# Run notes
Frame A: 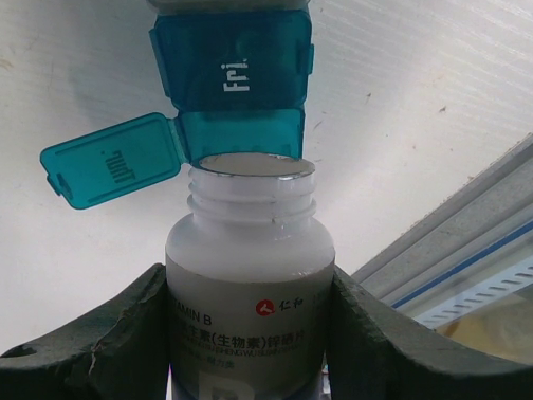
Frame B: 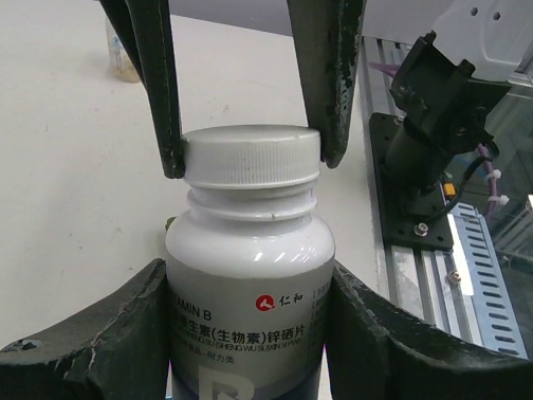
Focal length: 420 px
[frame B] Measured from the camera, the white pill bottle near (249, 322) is four inches away.
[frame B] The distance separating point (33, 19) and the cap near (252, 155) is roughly twenty-three inches.
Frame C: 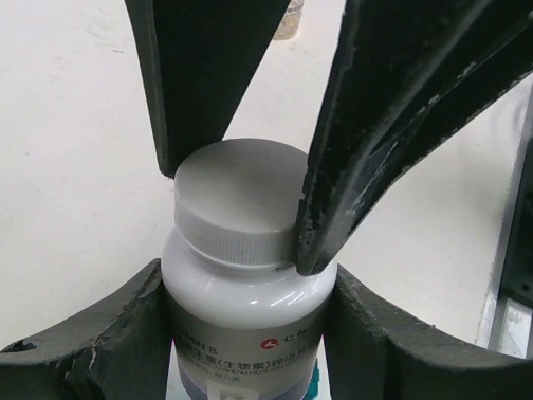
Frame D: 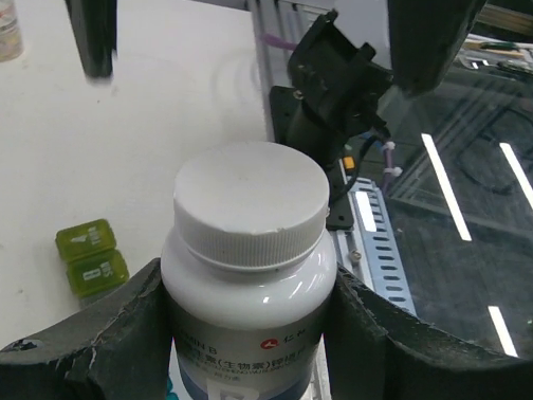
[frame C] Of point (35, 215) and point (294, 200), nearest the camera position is point (294, 200).
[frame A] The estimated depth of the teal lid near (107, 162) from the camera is five inches.
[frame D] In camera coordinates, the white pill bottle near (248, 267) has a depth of four inches.
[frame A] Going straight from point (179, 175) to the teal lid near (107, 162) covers two inches.
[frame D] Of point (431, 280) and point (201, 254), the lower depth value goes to point (201, 254).
